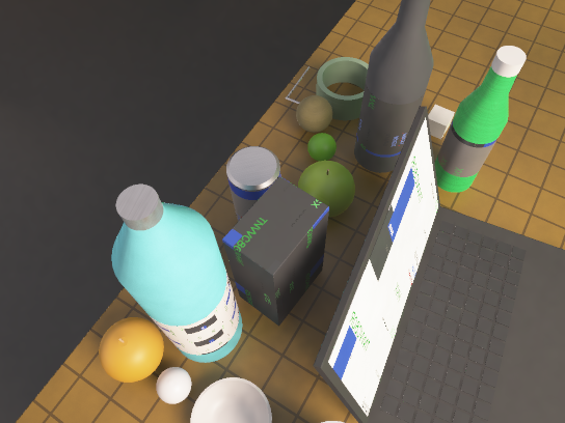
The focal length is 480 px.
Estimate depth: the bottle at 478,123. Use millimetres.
573 millimeters

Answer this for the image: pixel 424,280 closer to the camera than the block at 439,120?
Yes

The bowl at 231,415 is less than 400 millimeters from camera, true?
No

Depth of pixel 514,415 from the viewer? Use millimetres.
541 millimeters

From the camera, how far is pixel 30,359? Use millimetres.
1288 millimeters

